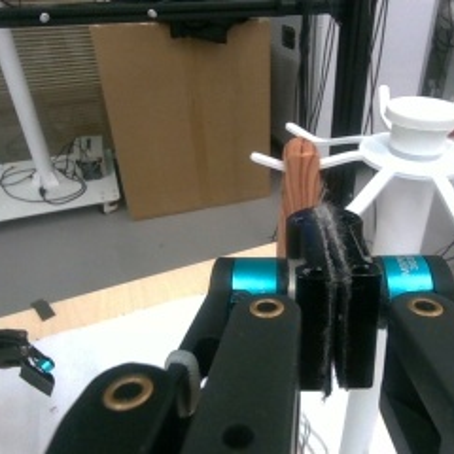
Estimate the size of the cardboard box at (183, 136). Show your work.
Physical span ≈ 79.7 cm
Edges: (180, 39), (187, 211)
Apparent span = √((187 − 180)² + (211 − 39)²) = 172 px
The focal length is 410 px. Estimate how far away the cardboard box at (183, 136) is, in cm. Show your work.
Distance = focal length × physical span ÷ apparent span = 410 × 79.7 ÷ 172 = 190.0 cm
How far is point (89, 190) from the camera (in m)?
2.07
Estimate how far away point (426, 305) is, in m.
0.07
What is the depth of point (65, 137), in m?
2.35
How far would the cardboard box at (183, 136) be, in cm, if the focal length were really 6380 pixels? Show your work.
Distance = focal length × physical span ÷ apparent span = 6380 × 79.7 ÷ 172 = 2956.3 cm
